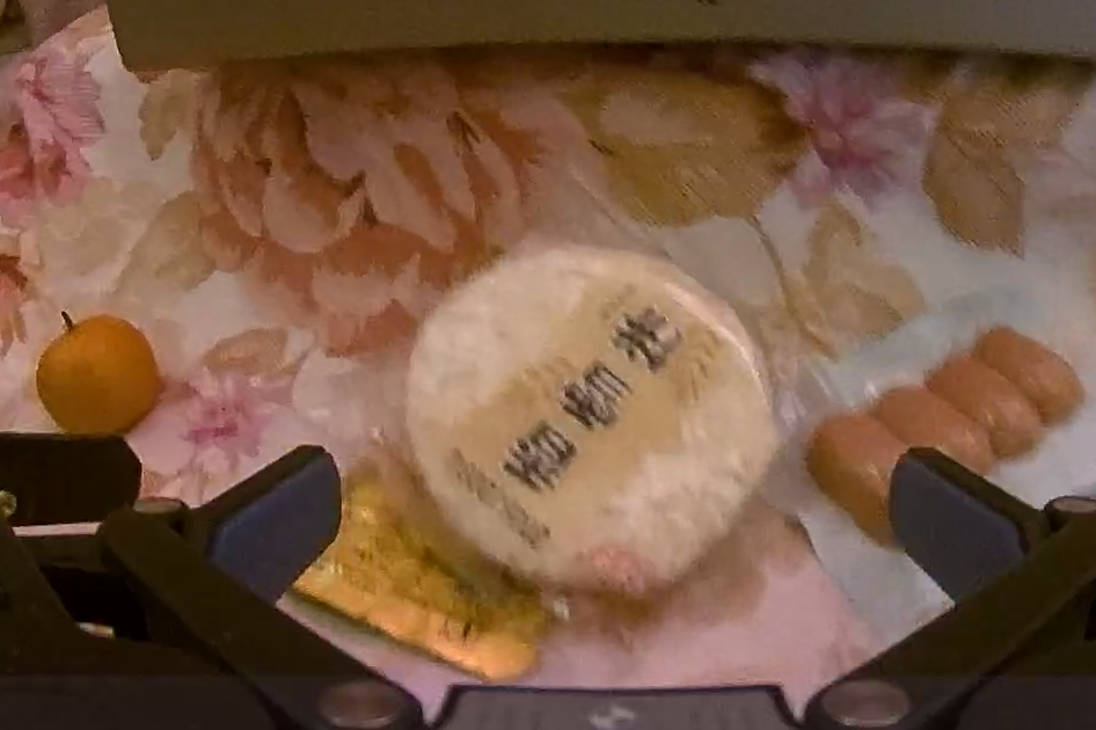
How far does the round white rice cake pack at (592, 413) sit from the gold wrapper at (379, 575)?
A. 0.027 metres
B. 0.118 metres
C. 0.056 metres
C.
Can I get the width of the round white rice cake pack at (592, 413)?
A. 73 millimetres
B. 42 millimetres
A.
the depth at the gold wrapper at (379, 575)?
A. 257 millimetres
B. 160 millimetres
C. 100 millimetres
B.
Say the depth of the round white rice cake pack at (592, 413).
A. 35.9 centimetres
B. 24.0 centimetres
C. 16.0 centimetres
C.
